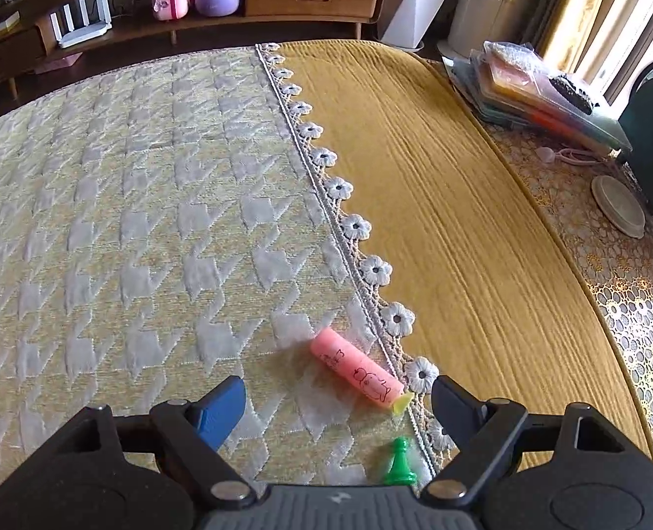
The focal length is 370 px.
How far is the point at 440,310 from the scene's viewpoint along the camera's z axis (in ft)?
0.731

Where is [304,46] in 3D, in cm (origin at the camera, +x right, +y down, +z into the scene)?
(-2.7, -26.1, 38.4)

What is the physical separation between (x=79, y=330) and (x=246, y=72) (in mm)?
294

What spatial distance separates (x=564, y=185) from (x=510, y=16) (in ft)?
4.540

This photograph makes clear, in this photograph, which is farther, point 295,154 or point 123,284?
point 295,154

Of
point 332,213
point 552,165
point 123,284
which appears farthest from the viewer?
point 552,165

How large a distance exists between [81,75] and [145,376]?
1661 millimetres

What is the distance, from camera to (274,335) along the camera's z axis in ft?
0.664

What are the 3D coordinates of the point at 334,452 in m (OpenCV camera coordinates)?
(0.004, 0.095, 0.171)

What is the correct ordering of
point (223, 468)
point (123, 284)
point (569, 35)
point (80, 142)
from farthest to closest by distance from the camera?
point (569, 35) → point (80, 142) → point (123, 284) → point (223, 468)

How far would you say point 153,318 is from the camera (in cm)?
19.9

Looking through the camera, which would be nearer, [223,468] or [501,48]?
[223,468]

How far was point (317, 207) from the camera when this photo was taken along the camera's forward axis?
10.00 inches

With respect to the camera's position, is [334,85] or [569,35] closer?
[334,85]

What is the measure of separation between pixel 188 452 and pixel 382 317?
0.160 meters

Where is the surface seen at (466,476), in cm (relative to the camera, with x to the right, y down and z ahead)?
(2.6, 3.9, 5.8)

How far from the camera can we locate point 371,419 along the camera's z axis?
7.18 inches

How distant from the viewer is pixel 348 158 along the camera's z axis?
0.286m

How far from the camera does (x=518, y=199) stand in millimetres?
289

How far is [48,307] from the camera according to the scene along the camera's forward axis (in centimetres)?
19.2

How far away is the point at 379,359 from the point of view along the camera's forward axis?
200mm

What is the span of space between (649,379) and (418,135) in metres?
0.303

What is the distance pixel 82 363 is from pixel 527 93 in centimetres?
46.2
